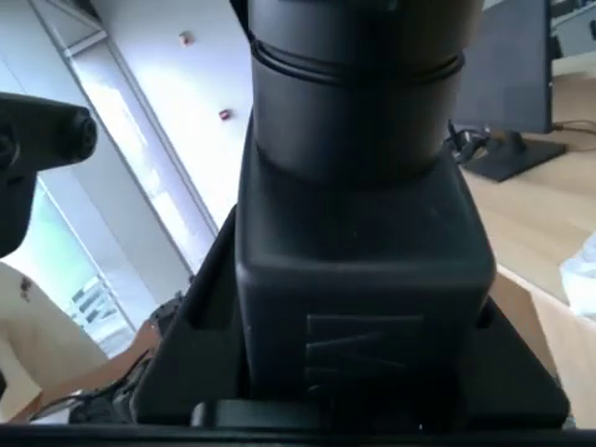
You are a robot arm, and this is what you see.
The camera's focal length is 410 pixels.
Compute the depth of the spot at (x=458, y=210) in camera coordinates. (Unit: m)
0.065 m
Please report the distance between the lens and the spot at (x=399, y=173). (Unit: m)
0.066 m
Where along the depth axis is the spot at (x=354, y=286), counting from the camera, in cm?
5.7 cm
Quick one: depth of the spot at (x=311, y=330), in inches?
2.5 in
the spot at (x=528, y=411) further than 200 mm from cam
no
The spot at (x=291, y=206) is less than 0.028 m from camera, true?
no
